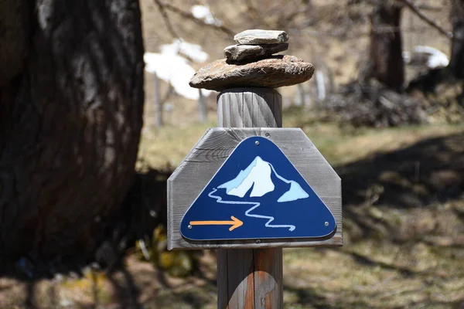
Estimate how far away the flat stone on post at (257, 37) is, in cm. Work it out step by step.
Edge pixels: (233, 37), (288, 37)
Actual span ≈ 23.2 cm
Apparent span = 288 − 233 = 55 px
Focal length ≈ 620 px
Distance from the camera = focal length × actual span ÷ apparent span = 620 × 23.2 ÷ 55 = 261.5 cm
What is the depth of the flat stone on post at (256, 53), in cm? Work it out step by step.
Edge pixels: (223, 50), (287, 48)
Actual span ≈ 27.2 cm
Apparent span = √((287 − 223)² + (50 − 48)²) = 64 px
Distance from the camera = focal length × actual span ÷ apparent span = 620 × 27.2 ÷ 64 = 263.5 cm
